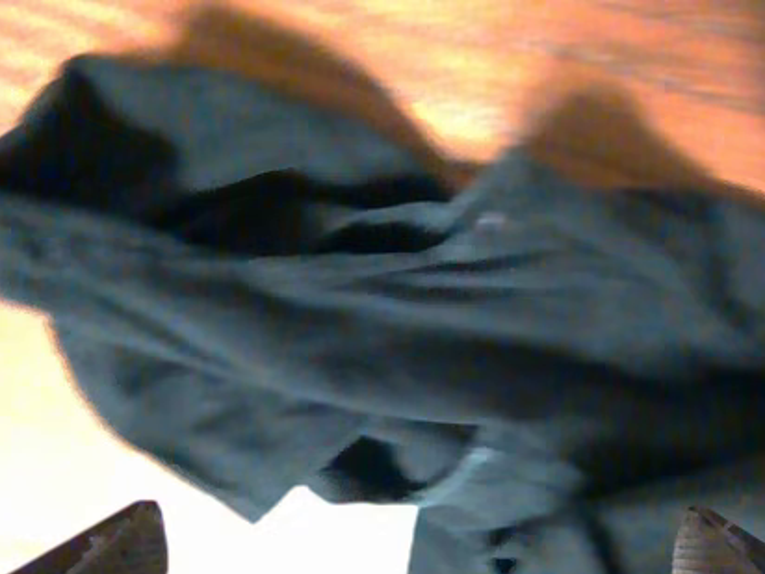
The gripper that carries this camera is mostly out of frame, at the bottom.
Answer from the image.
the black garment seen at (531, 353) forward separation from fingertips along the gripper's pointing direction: 0.072 m.
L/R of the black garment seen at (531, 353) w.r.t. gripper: Right.
